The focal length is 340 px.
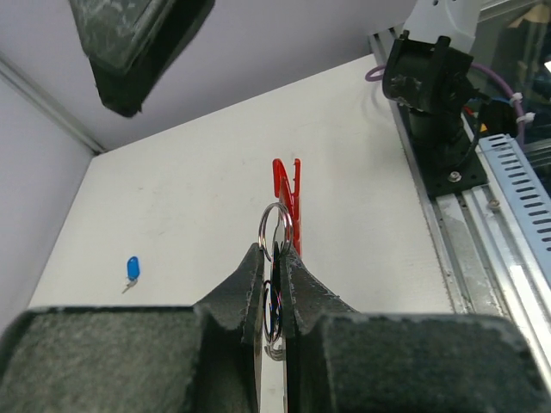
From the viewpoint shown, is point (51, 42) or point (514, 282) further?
point (51, 42)

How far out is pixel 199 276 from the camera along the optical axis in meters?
0.50

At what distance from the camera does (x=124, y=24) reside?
3.98 inches

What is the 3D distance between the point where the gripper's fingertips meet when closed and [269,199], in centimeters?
38.0

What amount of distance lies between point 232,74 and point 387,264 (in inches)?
20.73

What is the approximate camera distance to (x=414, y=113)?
41.5cm

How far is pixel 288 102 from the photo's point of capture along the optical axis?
0.64 metres

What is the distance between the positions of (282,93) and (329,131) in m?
0.17

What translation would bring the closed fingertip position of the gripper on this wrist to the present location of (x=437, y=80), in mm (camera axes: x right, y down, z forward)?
(169, -153, 199)

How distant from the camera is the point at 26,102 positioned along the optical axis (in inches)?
29.40

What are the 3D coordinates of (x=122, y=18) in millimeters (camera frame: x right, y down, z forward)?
(-46, -58, 101)

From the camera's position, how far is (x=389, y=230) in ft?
1.37

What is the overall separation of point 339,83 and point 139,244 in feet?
1.51

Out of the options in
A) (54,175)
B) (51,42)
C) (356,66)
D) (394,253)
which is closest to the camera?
(394,253)

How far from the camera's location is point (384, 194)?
0.45 meters

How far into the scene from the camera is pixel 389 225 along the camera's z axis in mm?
422

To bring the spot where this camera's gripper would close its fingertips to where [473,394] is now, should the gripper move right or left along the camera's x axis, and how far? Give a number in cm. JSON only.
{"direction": "right", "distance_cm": 1.7}

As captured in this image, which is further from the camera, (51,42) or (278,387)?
(51,42)

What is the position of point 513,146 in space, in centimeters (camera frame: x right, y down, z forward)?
(29.5, -7.9, 41.5)

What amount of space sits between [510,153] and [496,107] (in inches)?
3.42

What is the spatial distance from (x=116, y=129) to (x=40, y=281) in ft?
1.32

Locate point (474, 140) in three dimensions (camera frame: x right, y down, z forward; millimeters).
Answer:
(247, -86, 415)

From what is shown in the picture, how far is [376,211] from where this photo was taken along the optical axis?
44.0cm

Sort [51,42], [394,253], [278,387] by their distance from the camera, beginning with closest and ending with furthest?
[278,387] < [394,253] < [51,42]

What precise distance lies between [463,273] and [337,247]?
145 millimetres

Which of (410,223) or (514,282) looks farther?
(410,223)

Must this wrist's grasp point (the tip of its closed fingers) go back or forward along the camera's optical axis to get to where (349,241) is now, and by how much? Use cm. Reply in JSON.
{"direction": "forward", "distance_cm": 28.4}
